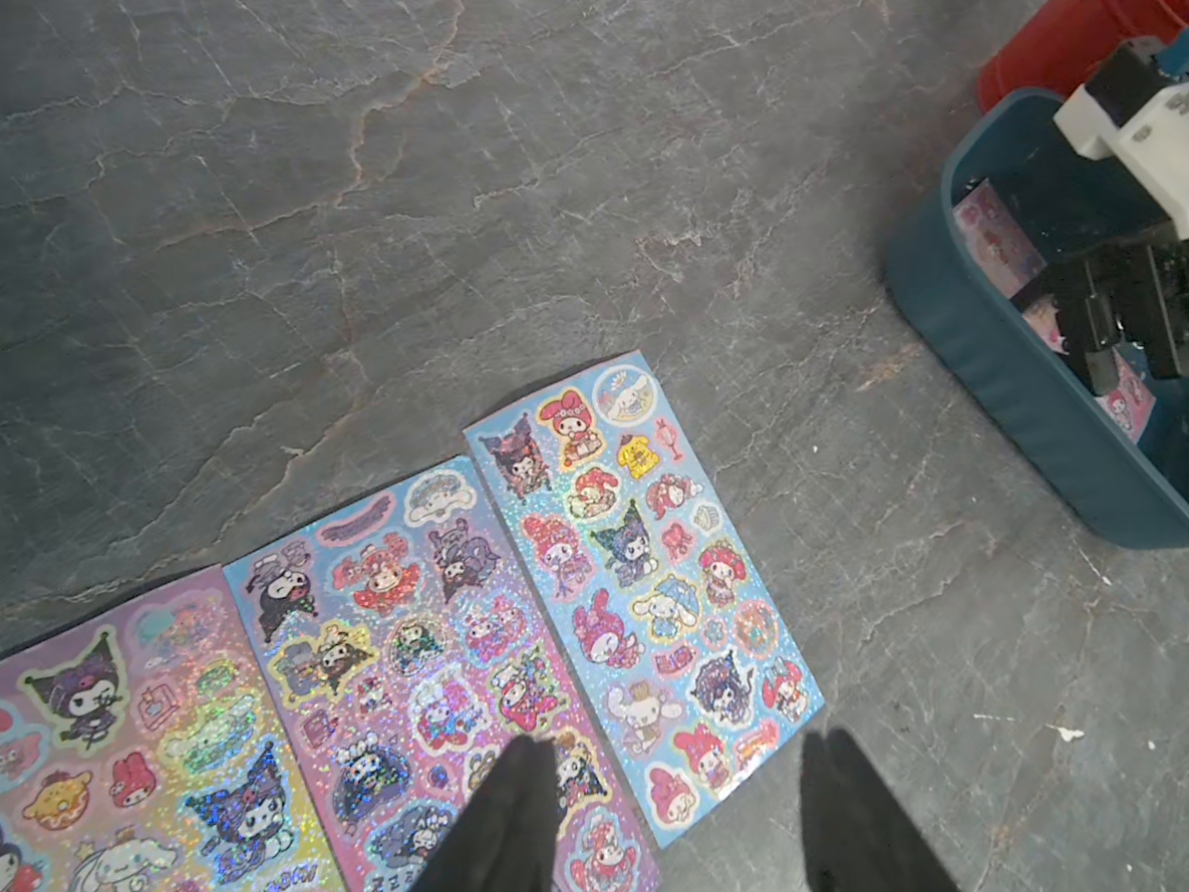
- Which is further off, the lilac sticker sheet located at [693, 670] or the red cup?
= red cup
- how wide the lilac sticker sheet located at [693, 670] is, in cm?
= 8.8
